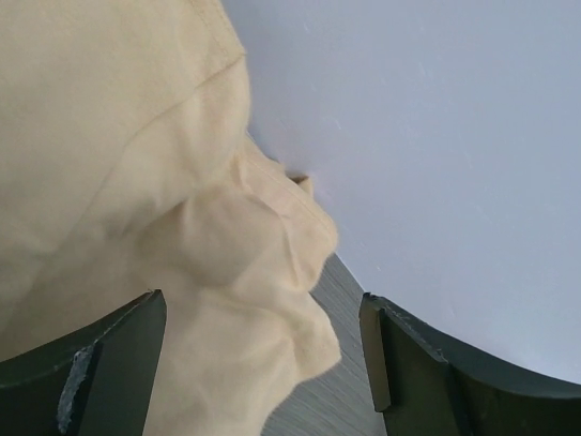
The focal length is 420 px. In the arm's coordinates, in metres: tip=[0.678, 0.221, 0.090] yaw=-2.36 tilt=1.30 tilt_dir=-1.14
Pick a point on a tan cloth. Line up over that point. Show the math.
Tan cloth: at (96, 174)
Going straight down, the gripper lands at: (173, 316)
Gap right in the image ≈ -0.053 m
Gap up in the image ≈ 0.040 m
Image right, in the arm's axes = (cos(yaw), sin(yaw)) = (cos(-2.36), sin(-2.36)) = (-0.710, -0.704)
Image up, in the arm's axes = (-sin(yaw), cos(yaw)) = (0.704, -0.710)
Move = gap right · image right + gap up · image up = -0.053 · (-0.710, -0.704) + 0.040 · (0.704, -0.710) = (0.066, 0.009) m
Target = tip + move = (0.678, 0.221) + (0.066, 0.009) = (0.744, 0.230) m
Distance to move = √(0.066² + 0.009²) = 0.067 m
Lined up before the move (within 0.02 m)? 0.067 ≥ 0.02, so no
